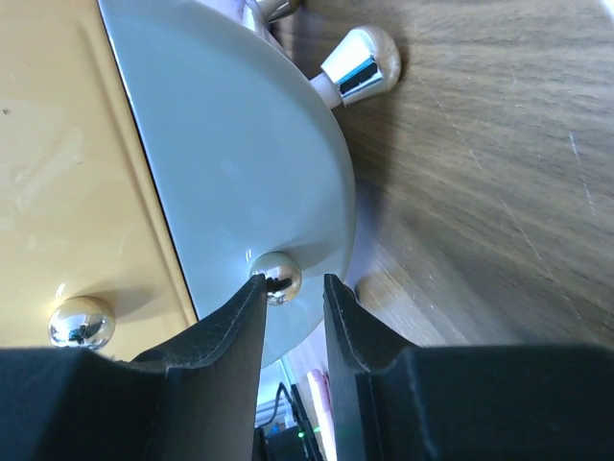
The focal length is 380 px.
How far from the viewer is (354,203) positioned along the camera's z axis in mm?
151

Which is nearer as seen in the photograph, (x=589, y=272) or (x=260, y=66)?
(x=589, y=272)

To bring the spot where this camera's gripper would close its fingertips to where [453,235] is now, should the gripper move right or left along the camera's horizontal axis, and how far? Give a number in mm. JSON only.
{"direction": "right", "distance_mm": 57}

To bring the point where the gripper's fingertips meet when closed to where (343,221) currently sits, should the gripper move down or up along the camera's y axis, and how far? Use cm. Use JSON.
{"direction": "up", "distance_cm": 2.4}

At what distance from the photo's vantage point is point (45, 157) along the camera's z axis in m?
0.109

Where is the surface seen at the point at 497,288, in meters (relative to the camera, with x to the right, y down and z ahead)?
(0.059, 0.018, 0.117)

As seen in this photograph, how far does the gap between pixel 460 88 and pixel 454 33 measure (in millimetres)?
17

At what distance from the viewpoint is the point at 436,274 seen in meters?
0.150

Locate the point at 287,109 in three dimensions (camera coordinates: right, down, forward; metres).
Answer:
(-0.007, -0.039, 0.119)

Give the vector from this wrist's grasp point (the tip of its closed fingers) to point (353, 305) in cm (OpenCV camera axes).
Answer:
(1.8, 0.1, -4.3)

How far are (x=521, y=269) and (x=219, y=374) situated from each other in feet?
0.284

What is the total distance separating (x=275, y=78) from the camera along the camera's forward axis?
0.370 feet

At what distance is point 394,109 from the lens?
0.504 feet

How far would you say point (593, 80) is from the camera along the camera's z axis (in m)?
0.077

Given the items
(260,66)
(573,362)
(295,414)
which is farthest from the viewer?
(295,414)

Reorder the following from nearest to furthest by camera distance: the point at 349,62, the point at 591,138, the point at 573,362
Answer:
the point at 573,362
the point at 591,138
the point at 349,62

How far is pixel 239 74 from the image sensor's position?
10.8 centimetres

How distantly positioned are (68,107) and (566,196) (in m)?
0.131

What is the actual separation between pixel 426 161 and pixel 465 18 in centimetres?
4.9

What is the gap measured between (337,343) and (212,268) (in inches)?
3.08

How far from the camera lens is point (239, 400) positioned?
89 mm

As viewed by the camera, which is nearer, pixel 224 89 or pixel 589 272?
pixel 589 272

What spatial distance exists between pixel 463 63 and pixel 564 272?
65 mm

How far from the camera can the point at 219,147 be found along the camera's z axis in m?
0.120

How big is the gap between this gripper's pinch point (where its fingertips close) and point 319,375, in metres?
0.269

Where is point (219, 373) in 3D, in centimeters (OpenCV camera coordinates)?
(-1.7, 2.7, 7.1)

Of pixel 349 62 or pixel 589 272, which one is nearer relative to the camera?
pixel 589 272
